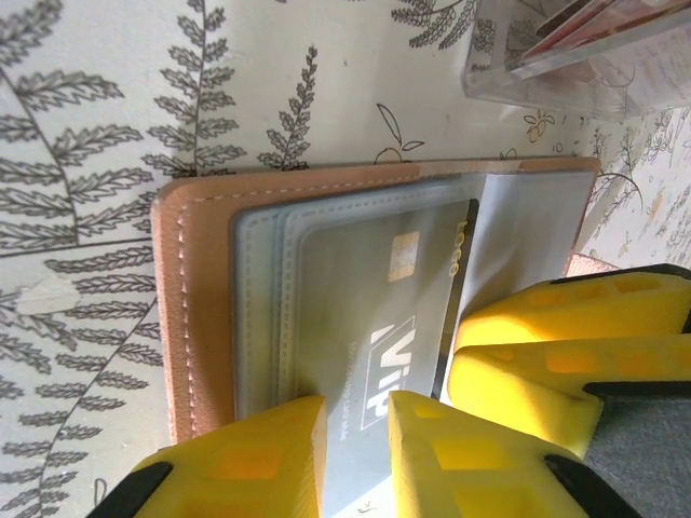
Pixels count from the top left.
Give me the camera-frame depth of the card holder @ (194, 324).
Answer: Approximately 7.1 centimeters.
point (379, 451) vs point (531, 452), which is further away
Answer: Point (379, 451).
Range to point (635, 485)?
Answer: Approximately 7.9 centimeters.
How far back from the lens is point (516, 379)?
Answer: Approximately 9.2 centimeters.
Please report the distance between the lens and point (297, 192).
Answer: Approximately 7.8 centimeters.
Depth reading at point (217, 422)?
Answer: Approximately 8.1 centimeters.
